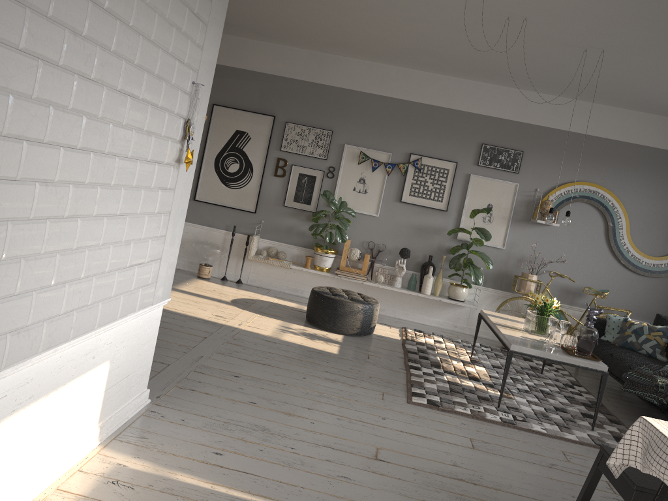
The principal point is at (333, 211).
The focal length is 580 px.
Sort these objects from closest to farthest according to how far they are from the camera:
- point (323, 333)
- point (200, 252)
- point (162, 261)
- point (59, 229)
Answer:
point (59, 229)
point (162, 261)
point (323, 333)
point (200, 252)

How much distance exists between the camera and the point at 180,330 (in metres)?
4.67

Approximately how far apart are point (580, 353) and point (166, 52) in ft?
12.0

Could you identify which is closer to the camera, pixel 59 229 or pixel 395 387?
pixel 59 229

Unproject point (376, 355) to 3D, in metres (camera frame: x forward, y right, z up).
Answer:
(5.13, 0.37, -1.29)

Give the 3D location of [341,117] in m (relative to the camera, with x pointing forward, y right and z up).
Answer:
(7.10, 0.09, 1.15)

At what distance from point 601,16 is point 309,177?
12.5 ft

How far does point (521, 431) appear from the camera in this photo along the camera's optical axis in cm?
397

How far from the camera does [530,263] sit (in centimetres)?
670

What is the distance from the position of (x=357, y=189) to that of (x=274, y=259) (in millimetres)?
1316

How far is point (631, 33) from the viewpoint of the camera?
4.41 meters

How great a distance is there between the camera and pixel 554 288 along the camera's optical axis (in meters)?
6.89

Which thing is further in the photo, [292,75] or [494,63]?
[292,75]

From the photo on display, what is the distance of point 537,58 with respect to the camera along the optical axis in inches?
218

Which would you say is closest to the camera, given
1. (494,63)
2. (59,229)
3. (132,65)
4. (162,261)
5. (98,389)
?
(59,229)

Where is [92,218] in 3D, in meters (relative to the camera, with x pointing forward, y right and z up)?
(2.16, -0.91, -0.03)

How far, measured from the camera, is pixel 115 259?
2.41 metres

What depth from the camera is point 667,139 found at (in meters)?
6.74

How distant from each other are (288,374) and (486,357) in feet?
8.36

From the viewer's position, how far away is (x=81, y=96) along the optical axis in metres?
1.91

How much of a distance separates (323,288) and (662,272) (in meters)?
4.00

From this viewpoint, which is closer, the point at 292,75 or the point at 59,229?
the point at 59,229

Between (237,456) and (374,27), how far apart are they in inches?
165
